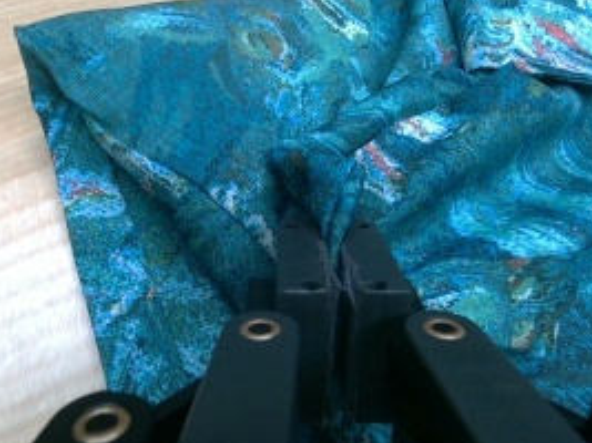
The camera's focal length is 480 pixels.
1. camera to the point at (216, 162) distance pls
10 cm
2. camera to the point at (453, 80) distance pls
14 cm
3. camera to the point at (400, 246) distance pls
10 cm
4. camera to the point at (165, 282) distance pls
9 cm
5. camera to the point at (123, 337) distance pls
8 cm
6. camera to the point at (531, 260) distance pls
11 cm
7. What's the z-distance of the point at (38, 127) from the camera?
11 cm
